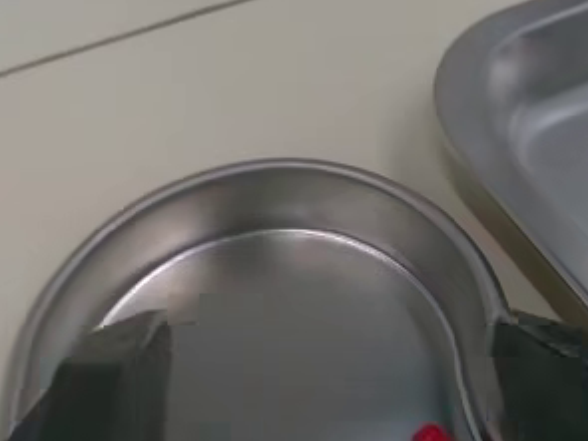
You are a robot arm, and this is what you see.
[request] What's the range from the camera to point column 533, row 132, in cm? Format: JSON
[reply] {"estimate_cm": 23.3}
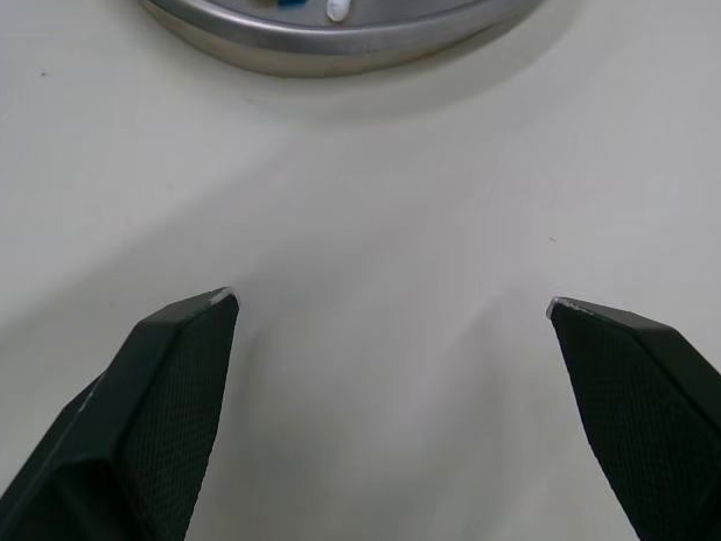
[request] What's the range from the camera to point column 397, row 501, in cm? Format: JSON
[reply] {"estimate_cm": 10.8}
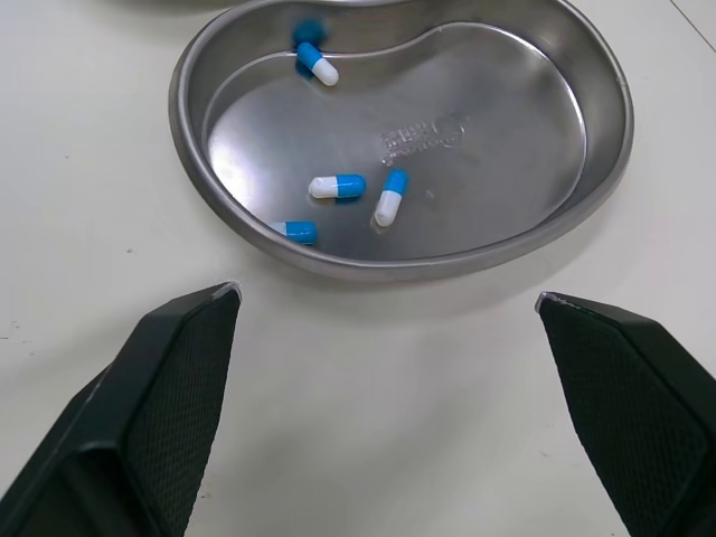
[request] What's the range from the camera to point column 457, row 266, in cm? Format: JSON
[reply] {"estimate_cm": 12.5}
